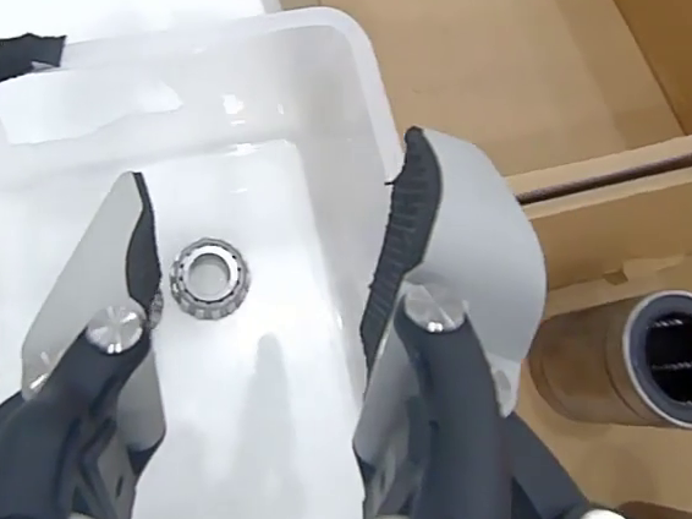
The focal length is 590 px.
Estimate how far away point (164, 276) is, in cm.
28.8
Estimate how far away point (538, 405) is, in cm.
27.1
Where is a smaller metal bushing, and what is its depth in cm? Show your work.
Pixel: (208, 280)
Endpoints: (209, 239), (209, 320)
Size in the image = 320 - 239 = 81 px
Actual size: about 3.8 cm
Distance from the camera = focal length * actual size / size in the image = 590 * 3.8 / 81 = 27.7 cm
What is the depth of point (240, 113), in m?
0.286
